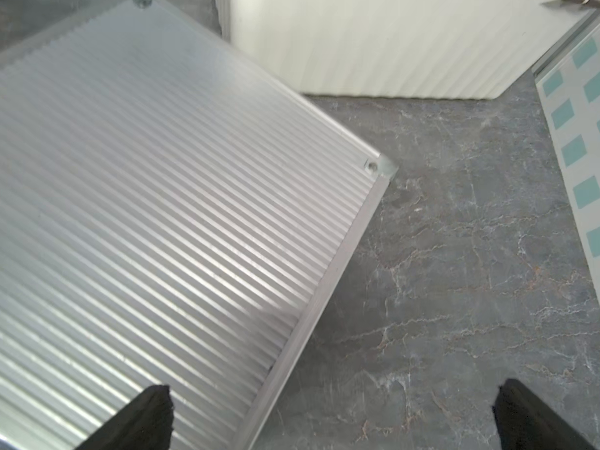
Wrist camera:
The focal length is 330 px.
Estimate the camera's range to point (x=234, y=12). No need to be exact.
9 in.

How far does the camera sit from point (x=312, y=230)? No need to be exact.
7 in.

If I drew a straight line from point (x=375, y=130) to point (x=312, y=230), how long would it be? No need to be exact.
7 in.

